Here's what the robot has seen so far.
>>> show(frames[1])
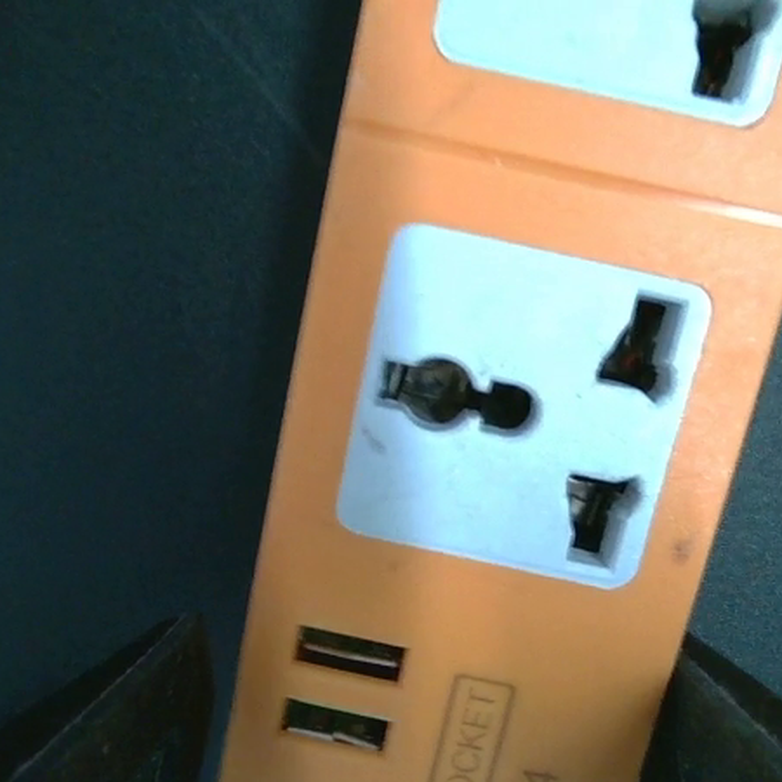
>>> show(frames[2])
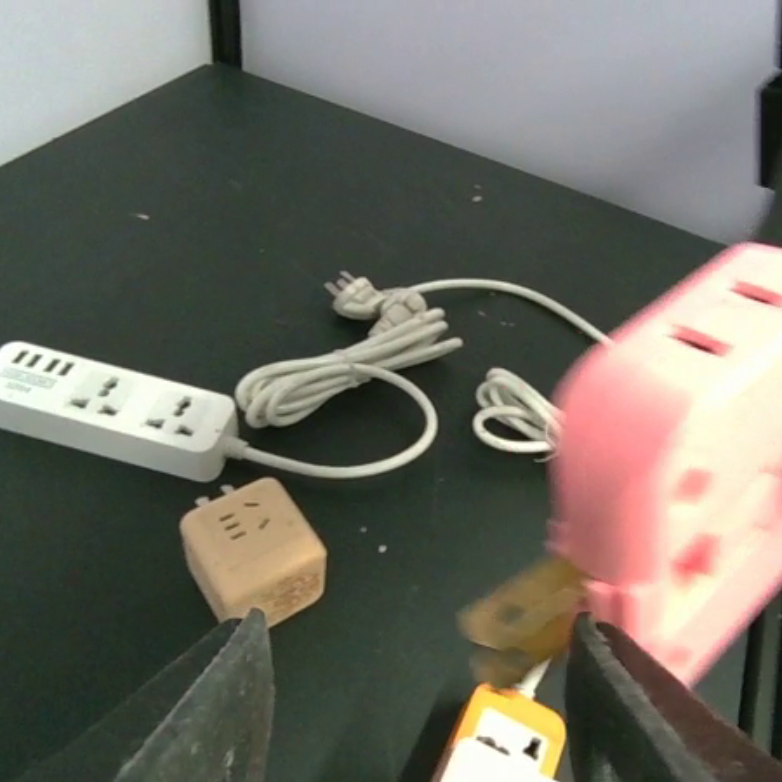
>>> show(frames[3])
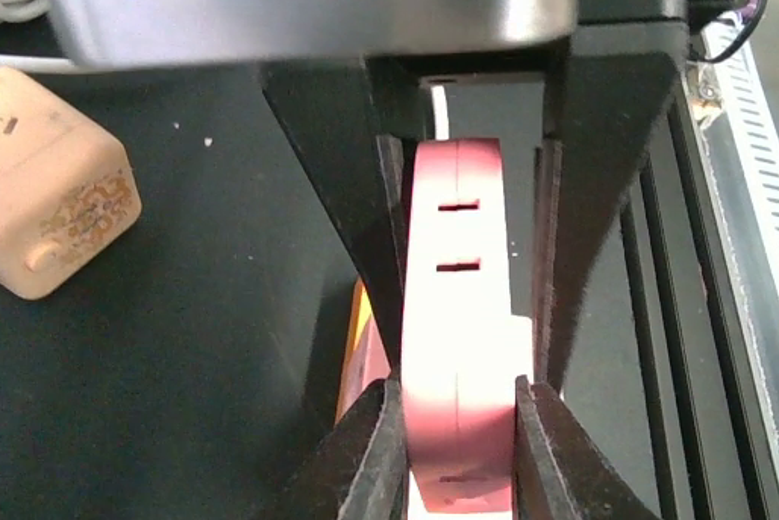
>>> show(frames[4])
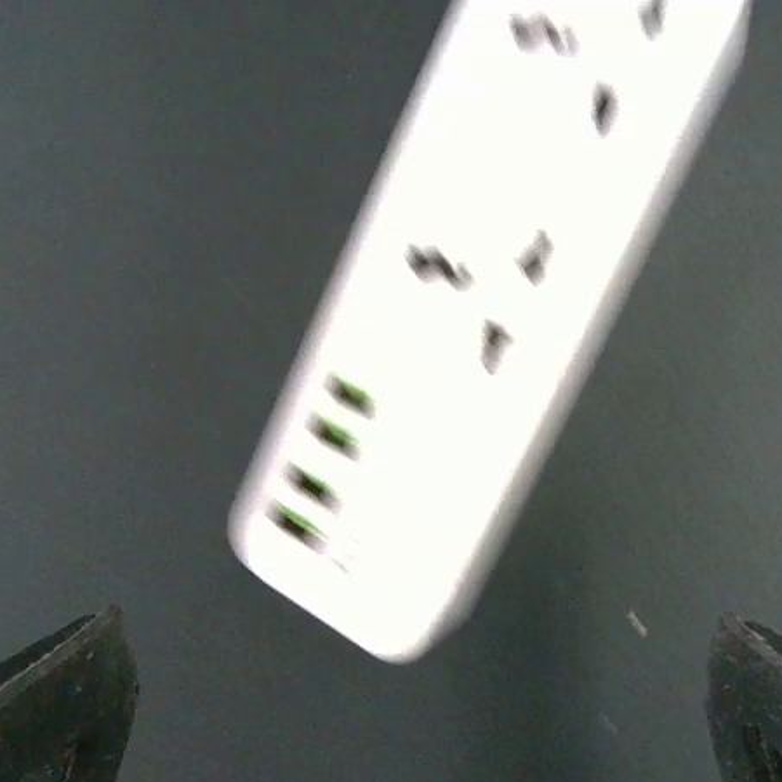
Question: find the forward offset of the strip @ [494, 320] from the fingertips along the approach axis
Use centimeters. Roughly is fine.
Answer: about 6 centimetres

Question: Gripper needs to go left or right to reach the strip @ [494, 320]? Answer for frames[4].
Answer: right

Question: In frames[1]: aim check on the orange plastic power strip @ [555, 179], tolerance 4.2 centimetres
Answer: nope

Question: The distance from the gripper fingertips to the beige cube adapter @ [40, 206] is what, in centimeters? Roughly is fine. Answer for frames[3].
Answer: about 18 centimetres

